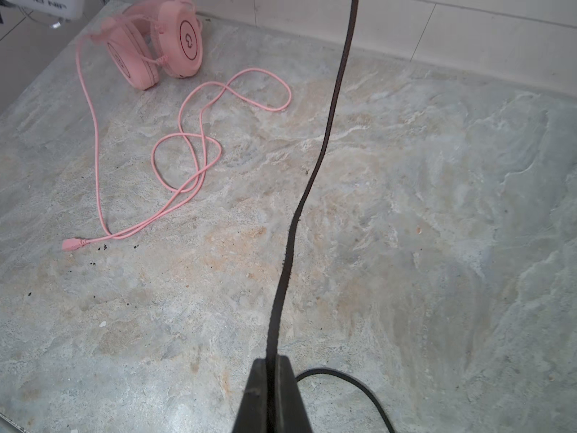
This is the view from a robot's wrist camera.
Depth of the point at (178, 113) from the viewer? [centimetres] 44.1 centimetres
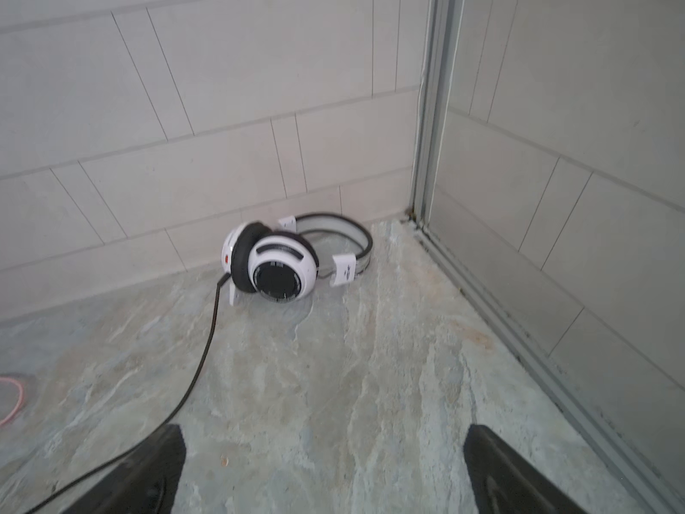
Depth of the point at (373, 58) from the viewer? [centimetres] 43.9 centimetres
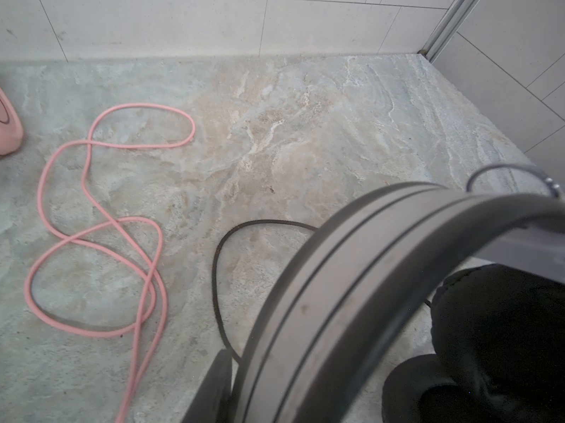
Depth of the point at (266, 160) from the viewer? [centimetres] 33.1 centimetres
